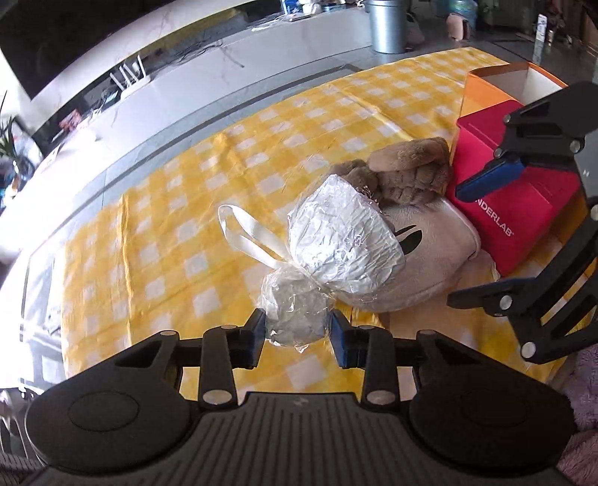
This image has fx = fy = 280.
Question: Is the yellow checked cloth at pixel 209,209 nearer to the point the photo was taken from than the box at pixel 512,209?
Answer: nope

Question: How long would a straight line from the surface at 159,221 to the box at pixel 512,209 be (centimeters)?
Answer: 41.6

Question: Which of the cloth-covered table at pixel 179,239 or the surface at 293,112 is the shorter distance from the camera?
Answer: cloth-covered table at pixel 179,239

